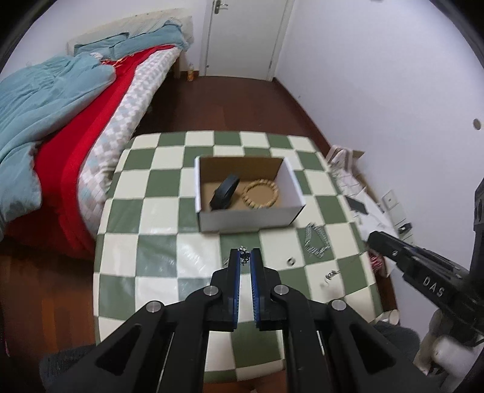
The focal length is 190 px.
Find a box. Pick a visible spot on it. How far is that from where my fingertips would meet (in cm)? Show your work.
Where the fingertips would meet: at (243, 253), depth ≈ 13.1 cm
Box: at (212, 171), depth ≈ 35.0 cm
Forward = object depth − fingertip depth = 35.0 − 13.1 = 21.9 cm
Right of the fingertips ≈ -5.9 cm
Down from the fingertips ≈ -10.0 cm
Distance = √(forward² + right² + down²) = √(21.9² + (-5.9)² + (-10.0)²) = 24.8 cm
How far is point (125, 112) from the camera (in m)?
0.476
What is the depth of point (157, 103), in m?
1.294
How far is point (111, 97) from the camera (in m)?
0.467
